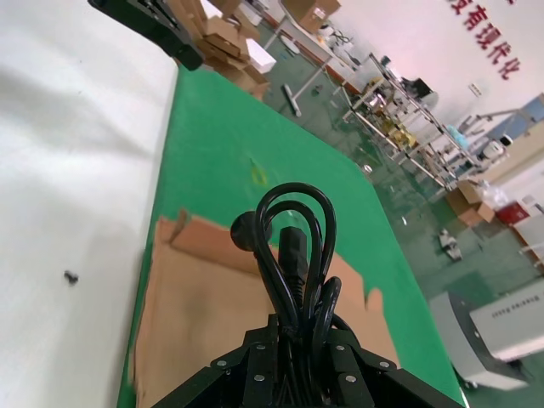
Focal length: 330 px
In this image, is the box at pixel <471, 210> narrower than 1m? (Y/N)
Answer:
Y
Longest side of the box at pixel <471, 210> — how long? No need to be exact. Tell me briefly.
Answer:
Around 0.6m long.
